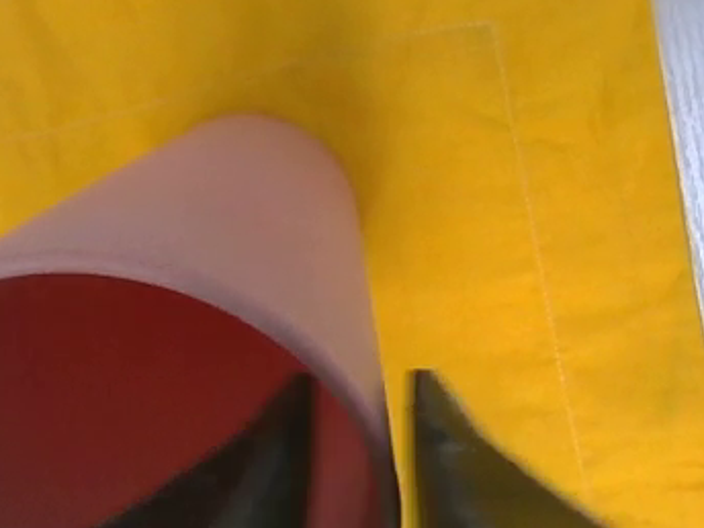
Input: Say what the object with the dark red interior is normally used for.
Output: holding drinks
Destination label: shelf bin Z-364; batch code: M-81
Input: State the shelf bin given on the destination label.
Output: The shelf bin on the label is Z-364.
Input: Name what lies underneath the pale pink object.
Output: a yellow cloth
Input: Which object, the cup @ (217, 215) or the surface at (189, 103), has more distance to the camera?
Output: the surface at (189, 103)
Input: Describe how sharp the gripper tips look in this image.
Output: The gripper tips look dark and blurry.
